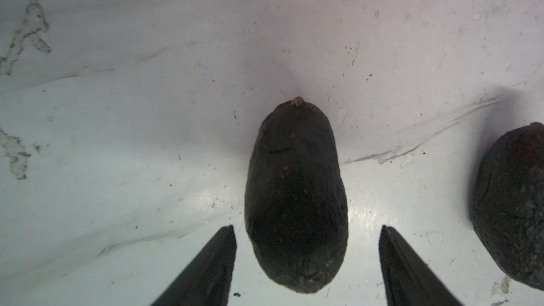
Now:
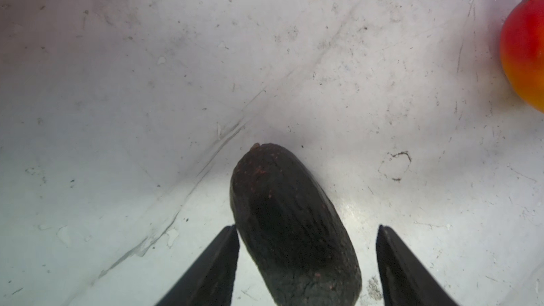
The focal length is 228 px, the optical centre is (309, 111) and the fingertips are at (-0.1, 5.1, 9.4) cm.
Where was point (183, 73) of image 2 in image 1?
[484, 35]
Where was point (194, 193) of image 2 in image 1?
[439, 134]
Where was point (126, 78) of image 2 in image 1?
[447, 16]
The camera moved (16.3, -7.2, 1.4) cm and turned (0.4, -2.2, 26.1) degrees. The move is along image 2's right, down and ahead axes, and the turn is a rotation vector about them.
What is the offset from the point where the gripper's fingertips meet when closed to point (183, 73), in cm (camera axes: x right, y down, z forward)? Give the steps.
Same point in image 1: (484, 35)
Lens distortion: small
With the camera's turn undone = (484, 35) rotated by (-0.4, 2.2, -26.1) degrees = (445, -38)
Disparity in x = 445 - 183 = 262 px
Pixels from centre = 445 - 309 = 136 px
Depth = (focal length × move right - pixels from centre × move ahead) / disparity = (228 × 16.3 - 136 × 1.4) / 262 = (3716.4 - 190.4) / 262 = 3526 / 262 = 13.5 cm
Right of the camera ≈ -7.5 cm
Down from the camera ≈ -2.1 cm
From the fingertips = (right, down, depth) - fingertips = (-7.5, -2.1, 13.5) - (-0.1, 5.1, 9.4) = (-7.4, -7.2, 4.1) cm
Would the fingertips close on that exact spot? no
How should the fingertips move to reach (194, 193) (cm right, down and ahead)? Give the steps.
Same point in image 1: (439, 134)
Lens distortion: small
With the camera's turn undone = (439, 134) rotated by (-0.4, 2.2, -26.1) degrees = (448, 73)
Disparity in x = 448 - 194 = 254 px
Pixels from centre = 448 - 309 = 139 px
Depth = (focal length × move right - pixels from centre × move ahead) / disparity = (228 × 16.3 - 139 × 1.4) / 254 = (3716.4 - 194.6) / 254 = 3521.8 / 254 = 13.9 cm
Right of the camera ≈ -7.1 cm
Down from the camera ≈ 4.7 cm
From the fingertips = (right, down, depth) - fingertips = (-7.1, 4.7, 13.9) - (-0.1, 5.1, 9.4) = (-7.0, -0.4, 4.5) cm
Would the fingertips close on that exact spot? no
